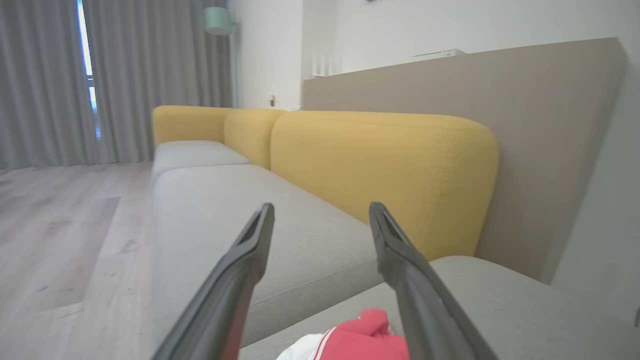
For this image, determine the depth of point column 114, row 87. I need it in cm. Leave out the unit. 253.7
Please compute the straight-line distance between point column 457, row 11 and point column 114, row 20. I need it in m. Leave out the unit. 3.209
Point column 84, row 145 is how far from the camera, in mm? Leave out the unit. 2523
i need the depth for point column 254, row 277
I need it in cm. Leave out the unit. 7.9
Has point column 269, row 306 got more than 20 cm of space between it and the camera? yes
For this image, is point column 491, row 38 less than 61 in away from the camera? yes
